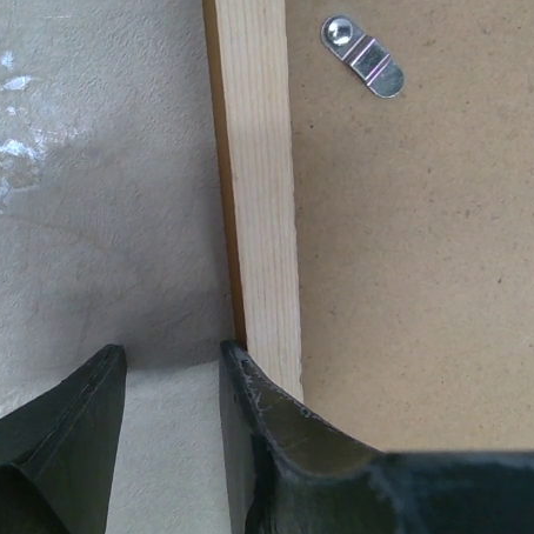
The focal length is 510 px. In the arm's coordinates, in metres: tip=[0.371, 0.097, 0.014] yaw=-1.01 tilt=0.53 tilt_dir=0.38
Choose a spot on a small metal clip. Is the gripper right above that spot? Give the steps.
Small metal clip: at (352, 45)
Going straight down, the gripper lands at: (172, 346)
Offset right in the image ≈ 0.047 m
Offset up in the image ≈ 0.084 m
Image right, in the arm's axes = (cos(yaw), sin(yaw)) = (cos(-1.01), sin(-1.01)) = (0.532, -0.847)
Image up, in the arm's axes = (-sin(yaw), cos(yaw)) = (0.847, 0.532)
Move = offset right × image right + offset up × image up = 0.047 × (0.532, -0.847) + 0.084 × (0.847, 0.532) = (0.096, 0.005) m
Target = tip + move = (0.371, 0.097) + (0.096, 0.005) = (0.467, 0.102) m
Length of the move = √(0.096² + 0.005²) = 0.096 m
Lined up (within 0.02 m)? 0.096 ≥ 0.02, so no
